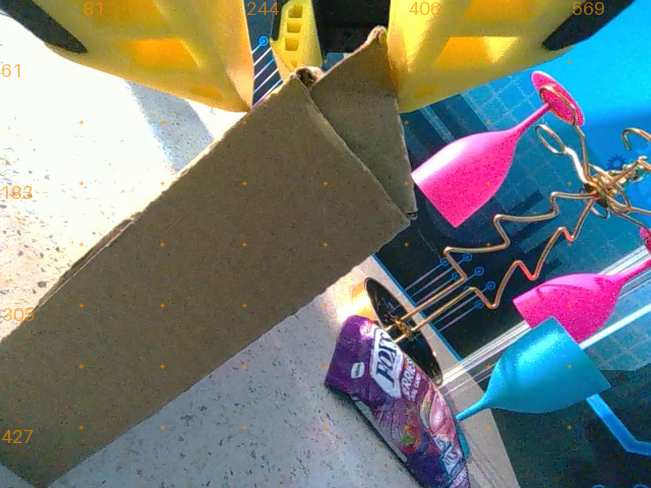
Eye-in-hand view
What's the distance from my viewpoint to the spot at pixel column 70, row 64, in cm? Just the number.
29.8

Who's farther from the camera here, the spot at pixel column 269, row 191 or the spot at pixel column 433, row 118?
spot at pixel column 433, row 118

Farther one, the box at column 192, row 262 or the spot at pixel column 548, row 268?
spot at pixel column 548, row 268

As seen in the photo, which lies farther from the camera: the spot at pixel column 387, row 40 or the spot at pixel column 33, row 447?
spot at pixel column 33, row 447

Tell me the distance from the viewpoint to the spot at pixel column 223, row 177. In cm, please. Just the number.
8.3

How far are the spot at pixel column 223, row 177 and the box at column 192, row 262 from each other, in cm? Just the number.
2.1

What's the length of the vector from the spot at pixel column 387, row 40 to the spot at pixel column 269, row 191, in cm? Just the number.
4.1

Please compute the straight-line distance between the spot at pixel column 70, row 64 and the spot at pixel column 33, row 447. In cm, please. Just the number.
28.7

